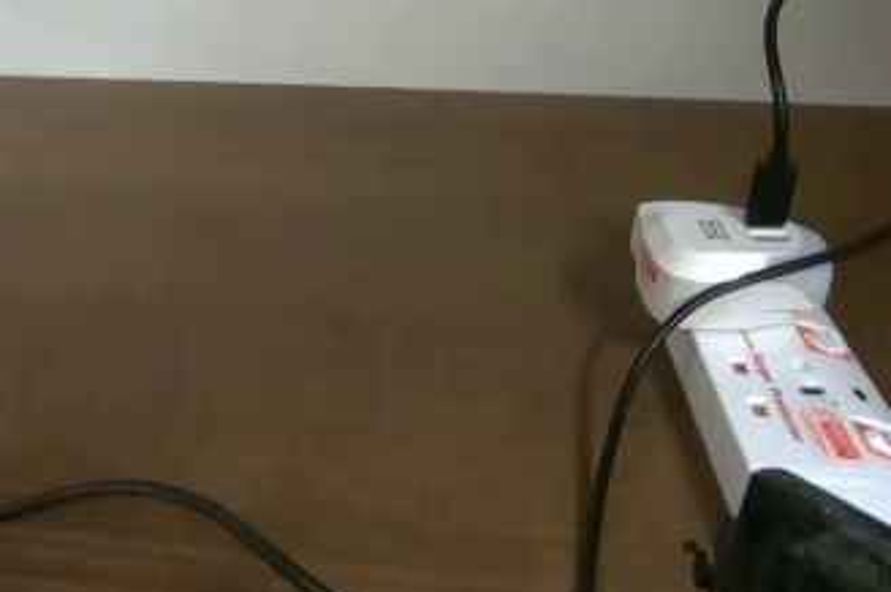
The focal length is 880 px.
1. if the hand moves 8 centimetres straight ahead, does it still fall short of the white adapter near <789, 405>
yes
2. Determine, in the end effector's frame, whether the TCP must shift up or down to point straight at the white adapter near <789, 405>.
down
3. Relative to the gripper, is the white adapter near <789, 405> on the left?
no
